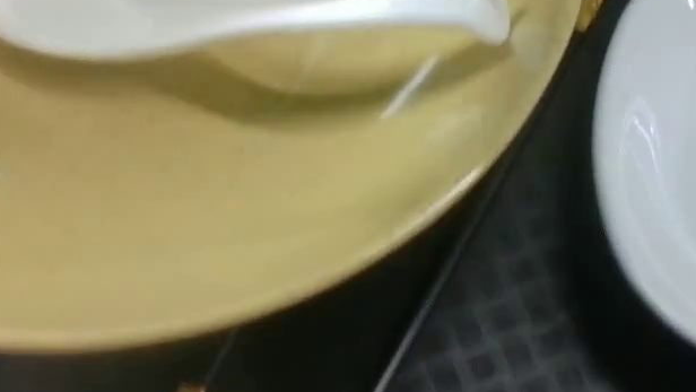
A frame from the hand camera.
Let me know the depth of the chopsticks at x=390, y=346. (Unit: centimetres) 28.1 centimetres
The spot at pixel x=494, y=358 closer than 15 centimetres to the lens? no
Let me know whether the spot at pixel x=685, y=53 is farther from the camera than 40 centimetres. no
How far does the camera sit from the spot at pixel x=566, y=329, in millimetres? 284 millimetres
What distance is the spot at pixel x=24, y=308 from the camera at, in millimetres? 199 millimetres
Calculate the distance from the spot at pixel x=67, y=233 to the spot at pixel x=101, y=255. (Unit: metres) 0.013 metres
